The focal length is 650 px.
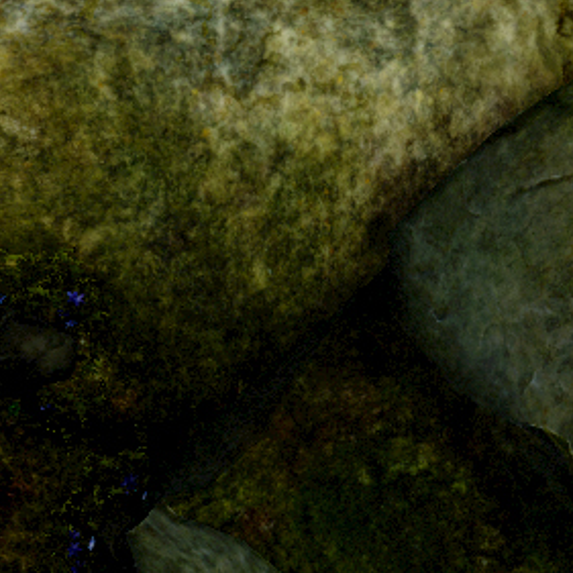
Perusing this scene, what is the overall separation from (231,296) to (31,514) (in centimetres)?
216

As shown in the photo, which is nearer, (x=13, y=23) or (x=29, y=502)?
(x=29, y=502)

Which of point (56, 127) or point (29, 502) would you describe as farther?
point (56, 127)

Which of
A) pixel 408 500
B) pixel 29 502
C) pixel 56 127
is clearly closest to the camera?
pixel 408 500

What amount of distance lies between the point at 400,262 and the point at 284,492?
212cm

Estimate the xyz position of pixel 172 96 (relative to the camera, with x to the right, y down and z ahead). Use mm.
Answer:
(-865, -1448, 5270)

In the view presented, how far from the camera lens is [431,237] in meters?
4.95

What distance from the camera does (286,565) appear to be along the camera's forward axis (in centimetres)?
398

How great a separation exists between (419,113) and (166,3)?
7.28 feet

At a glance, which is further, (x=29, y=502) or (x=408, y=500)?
(x=29, y=502)

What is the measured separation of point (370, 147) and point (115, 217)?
206cm

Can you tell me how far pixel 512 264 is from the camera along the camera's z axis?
4288 mm

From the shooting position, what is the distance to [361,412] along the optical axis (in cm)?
469

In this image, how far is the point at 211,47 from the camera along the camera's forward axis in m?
5.39

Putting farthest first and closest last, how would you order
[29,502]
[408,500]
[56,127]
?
[56,127]
[29,502]
[408,500]

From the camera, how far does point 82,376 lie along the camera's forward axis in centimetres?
483

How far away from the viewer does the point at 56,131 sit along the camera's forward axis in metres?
5.05

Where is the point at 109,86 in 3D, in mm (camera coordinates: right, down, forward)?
(-1328, -1494, 5196)

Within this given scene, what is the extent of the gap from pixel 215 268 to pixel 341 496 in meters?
2.05

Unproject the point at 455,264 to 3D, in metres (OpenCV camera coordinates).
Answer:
(1.25, -0.15, 4.71)

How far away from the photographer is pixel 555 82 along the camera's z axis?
17.2 feet

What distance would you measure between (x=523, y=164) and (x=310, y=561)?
9.53 ft

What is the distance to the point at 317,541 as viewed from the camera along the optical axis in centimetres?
405
